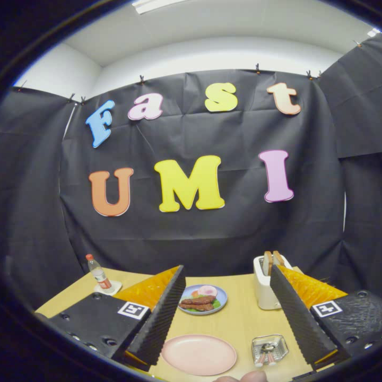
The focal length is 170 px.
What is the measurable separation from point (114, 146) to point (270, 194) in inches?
38.19

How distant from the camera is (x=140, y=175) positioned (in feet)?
3.031

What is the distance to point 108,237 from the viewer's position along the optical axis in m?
0.920

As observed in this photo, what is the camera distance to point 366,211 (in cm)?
49.0

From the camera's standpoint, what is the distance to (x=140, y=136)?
0.937 metres

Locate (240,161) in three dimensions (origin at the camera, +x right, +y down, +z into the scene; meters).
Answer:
(0.254, -0.177, 0.846)

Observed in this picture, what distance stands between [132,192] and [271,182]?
74.7cm

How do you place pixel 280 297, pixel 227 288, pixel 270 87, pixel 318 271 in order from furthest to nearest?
pixel 270 87, pixel 318 271, pixel 227 288, pixel 280 297

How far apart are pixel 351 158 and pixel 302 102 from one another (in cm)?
51.7

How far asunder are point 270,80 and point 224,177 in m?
0.868

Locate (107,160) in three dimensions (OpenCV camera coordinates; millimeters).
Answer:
(-540, -213, 963)

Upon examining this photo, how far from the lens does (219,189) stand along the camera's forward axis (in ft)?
2.786

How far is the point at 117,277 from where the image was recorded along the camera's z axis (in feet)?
2.404

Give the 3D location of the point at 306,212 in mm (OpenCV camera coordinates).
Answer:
(611, 138, 755)

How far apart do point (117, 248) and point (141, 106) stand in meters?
1.009

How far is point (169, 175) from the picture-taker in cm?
89.6

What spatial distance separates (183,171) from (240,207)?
0.365 meters

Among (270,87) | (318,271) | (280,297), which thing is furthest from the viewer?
(270,87)

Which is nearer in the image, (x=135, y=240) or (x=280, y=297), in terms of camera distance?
(x=280, y=297)

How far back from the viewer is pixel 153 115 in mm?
937

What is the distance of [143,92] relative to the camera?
969mm

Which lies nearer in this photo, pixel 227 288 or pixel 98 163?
pixel 227 288
